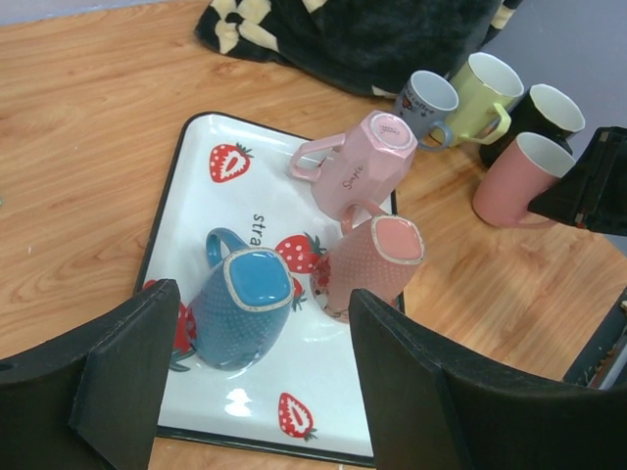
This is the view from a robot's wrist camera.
> If a tag for the gripper must sit beside it facing away from the pale pink mug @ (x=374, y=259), should it go on the gripper's right or left side?
(A) right
(B) left
(B) left
> In the camera image, if the gripper moves a little to the left, is it moving toward or away from the pale pink mug?
(A) toward
(B) away from
(B) away from
